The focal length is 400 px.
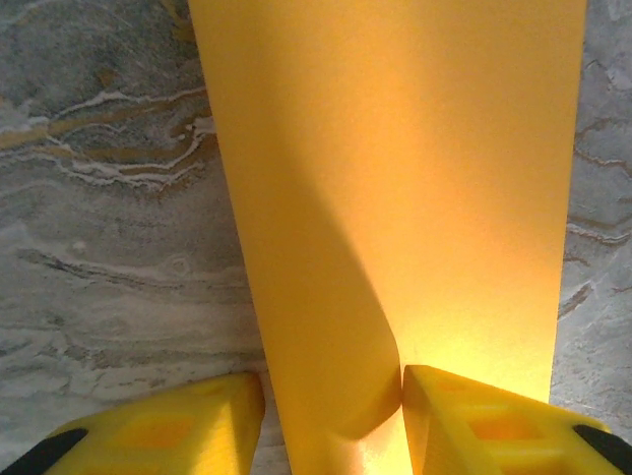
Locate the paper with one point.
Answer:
(325, 299)

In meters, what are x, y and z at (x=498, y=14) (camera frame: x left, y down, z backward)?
(-0.038, -0.047, -0.083)

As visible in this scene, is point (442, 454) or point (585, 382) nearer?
point (442, 454)

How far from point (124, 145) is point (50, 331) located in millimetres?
36

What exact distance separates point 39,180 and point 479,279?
0.317 feet

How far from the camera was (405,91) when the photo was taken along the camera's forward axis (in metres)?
0.080

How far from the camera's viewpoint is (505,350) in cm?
11.5

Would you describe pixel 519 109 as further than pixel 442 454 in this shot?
Yes

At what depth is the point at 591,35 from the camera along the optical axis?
0.312ft

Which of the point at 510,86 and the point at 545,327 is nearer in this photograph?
the point at 510,86

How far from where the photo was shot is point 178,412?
0.070m

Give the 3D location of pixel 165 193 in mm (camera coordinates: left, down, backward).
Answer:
(27, -8, -72)

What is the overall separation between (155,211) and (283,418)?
0.179 feet

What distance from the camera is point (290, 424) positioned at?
0.300 feet

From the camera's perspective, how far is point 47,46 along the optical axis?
2.35 inches

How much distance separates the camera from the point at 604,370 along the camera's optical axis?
0.142 metres

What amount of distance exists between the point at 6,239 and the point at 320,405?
67 millimetres

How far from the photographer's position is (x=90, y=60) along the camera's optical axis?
62 mm
